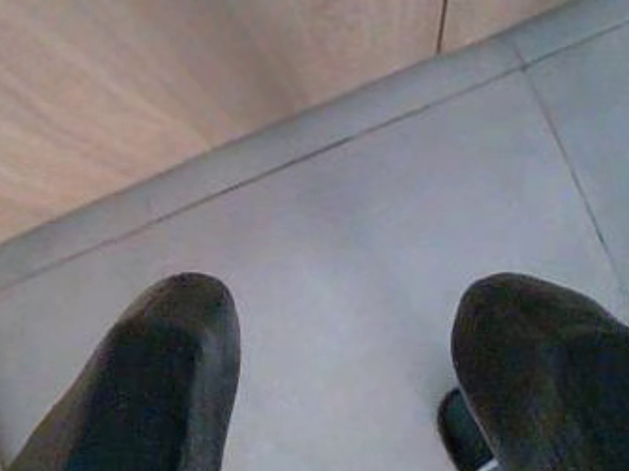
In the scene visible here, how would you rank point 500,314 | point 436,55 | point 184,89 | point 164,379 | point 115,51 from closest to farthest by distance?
point 164,379 → point 500,314 → point 115,51 → point 184,89 → point 436,55

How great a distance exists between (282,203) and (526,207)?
203 mm

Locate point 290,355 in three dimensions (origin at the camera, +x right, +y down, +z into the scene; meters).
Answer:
(-0.021, 0.101, 0.638)

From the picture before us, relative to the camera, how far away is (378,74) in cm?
60.3

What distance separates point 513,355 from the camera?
0.275 feet

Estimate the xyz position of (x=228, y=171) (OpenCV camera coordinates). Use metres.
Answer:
(-0.074, -0.054, 0.650)

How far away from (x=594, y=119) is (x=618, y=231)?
95 millimetres

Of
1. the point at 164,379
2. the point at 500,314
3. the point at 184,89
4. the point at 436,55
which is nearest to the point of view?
the point at 164,379

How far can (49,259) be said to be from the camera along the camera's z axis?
655 millimetres

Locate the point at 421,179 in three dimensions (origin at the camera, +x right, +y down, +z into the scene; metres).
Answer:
(0.089, -0.047, 0.641)

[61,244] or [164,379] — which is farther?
[61,244]

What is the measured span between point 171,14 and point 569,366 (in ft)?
1.027

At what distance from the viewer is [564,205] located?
0.630 metres

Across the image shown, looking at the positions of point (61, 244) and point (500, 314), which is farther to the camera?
point (61, 244)

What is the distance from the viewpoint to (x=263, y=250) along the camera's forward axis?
0.645m

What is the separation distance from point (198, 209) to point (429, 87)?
22.1 cm

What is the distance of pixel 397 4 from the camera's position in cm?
46.6

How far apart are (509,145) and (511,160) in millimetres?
13

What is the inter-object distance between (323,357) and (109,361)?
1.881ft

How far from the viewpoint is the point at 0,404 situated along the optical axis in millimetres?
649

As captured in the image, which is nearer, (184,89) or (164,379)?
(164,379)

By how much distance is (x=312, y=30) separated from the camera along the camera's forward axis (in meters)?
0.453

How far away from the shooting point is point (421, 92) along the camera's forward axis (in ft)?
2.117
